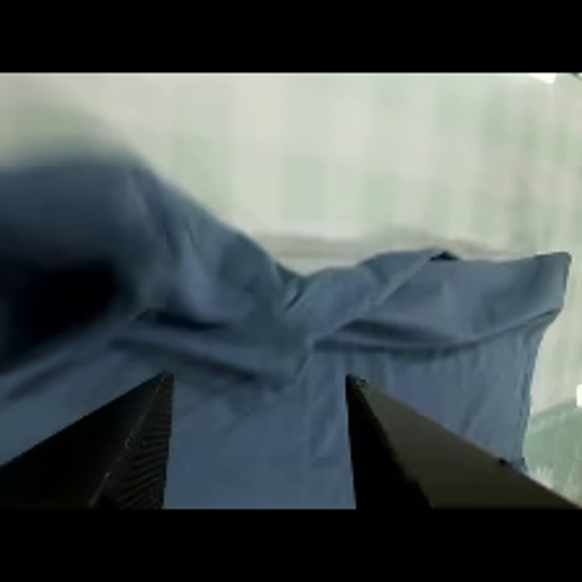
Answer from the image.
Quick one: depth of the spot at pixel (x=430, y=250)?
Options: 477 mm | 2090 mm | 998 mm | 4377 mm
477 mm

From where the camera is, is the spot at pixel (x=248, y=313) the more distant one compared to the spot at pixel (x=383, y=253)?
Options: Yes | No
No

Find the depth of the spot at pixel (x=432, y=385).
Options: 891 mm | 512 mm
512 mm

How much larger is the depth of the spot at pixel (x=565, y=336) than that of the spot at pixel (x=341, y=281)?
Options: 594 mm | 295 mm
295 mm

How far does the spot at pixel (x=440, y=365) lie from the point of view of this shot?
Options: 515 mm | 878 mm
515 mm

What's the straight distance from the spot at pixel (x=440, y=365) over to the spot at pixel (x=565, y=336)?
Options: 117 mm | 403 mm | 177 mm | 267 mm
267 mm

